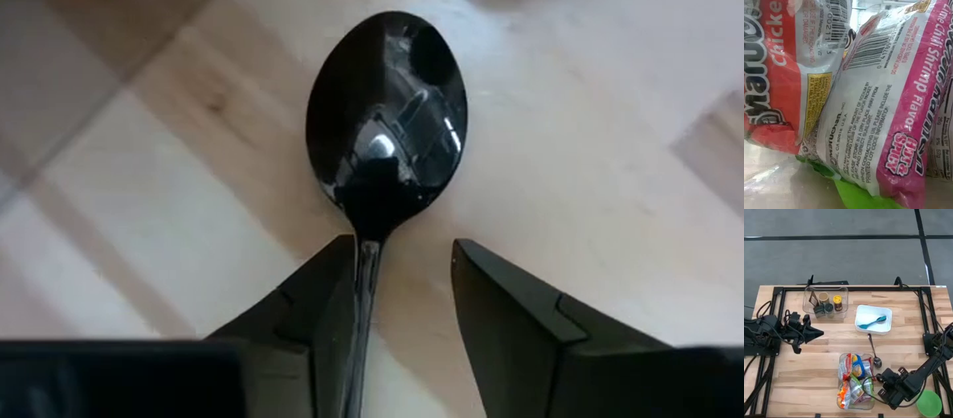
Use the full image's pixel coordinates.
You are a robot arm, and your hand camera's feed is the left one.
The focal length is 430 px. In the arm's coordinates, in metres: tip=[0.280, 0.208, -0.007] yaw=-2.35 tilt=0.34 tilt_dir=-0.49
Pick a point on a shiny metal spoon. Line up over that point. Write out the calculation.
Shiny metal spoon: pixel (387, 120)
Spot straight below the gripper: (407, 252)
Offset right in the image ≈ -0.005 m
Offset up in the image ≈ 0.033 m
Image right, in the arm's axes = (cos(yaw), sin(yaw)) = (cos(-2.35), sin(-2.35)) = (-0.703, -0.711)
Image up, in the arm's axes = (-sin(yaw), cos(yaw)) = (0.711, -0.703)
Move = offset right * image right + offset up * image up = -0.005 * (-0.703, -0.711) + 0.033 * (0.711, -0.703) = (0.027, -0.020) m
Goal = tip + move = (0.280, 0.208) + (0.027, -0.020) = (0.307, 0.188) m
Length of the move = sqrt(0.027^2 + (-0.020)^2) = 0.034 m
Lined up already (within 0.02 m)? 0.034 >= 0.02, so no
